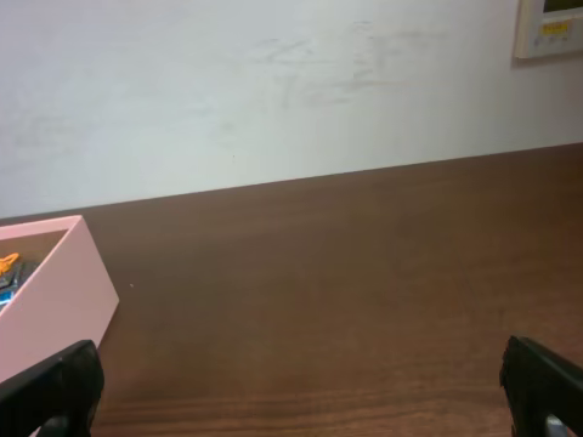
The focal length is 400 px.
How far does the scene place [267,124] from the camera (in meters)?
0.588

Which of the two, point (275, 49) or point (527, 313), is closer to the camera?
point (527, 313)

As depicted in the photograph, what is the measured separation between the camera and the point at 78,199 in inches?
25.09

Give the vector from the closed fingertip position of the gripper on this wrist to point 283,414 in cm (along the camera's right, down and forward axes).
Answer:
(-0.5, 10.3, 18.0)

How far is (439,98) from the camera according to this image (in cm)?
57.4

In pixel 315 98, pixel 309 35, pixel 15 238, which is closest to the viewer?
pixel 15 238

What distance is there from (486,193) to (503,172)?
0.239ft

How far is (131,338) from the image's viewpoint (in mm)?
361

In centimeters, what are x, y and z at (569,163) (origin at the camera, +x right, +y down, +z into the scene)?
(39.3, -7.8, 55.3)

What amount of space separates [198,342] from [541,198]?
43.2cm

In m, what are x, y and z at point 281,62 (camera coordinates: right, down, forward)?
(-0.014, -0.217, 0.546)

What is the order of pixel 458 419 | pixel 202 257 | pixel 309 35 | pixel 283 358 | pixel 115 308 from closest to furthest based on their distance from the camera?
pixel 458 419 < pixel 283 358 < pixel 115 308 < pixel 202 257 < pixel 309 35

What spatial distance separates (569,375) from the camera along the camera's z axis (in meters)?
0.071

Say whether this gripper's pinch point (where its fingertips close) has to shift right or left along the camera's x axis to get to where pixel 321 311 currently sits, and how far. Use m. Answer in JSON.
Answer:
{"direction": "right", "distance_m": 0.027}

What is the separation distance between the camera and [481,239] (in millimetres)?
421

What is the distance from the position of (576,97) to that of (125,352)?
680 mm

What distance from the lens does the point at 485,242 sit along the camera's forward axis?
0.418 metres

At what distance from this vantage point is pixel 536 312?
1.061 feet

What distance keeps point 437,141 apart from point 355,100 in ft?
0.481

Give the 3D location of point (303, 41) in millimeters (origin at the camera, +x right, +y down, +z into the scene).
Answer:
(16, -241, 534)

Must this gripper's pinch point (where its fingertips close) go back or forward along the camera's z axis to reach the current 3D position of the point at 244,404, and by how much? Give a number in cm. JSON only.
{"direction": "forward", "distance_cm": 19.1}

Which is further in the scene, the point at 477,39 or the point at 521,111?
the point at 521,111

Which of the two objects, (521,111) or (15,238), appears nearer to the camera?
(15,238)

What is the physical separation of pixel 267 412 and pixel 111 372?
0.145 meters

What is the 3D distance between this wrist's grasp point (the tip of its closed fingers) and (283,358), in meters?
0.236

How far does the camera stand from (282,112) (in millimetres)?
579

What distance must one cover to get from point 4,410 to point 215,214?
49.3 cm
